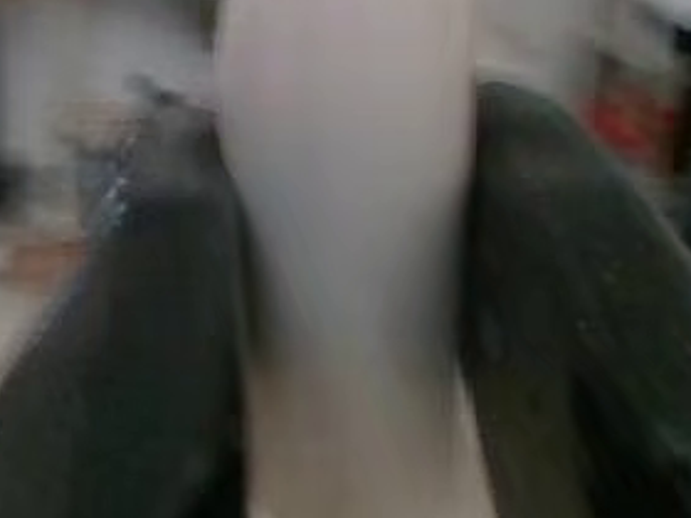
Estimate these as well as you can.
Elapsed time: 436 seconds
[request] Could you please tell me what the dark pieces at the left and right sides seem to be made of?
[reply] Possibly dark plastic or rubber
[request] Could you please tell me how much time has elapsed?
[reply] 436 seconds
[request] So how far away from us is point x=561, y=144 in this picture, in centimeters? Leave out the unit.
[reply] 7.9
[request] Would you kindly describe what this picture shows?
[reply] A blurry close-up shows a pale, smooth object between two dark gripper fingers, with an indistinct, cluttered background behind them.
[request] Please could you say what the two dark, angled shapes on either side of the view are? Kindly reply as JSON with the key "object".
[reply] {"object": "gripper fingers"}
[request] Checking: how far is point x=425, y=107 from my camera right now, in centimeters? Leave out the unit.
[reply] 7.8
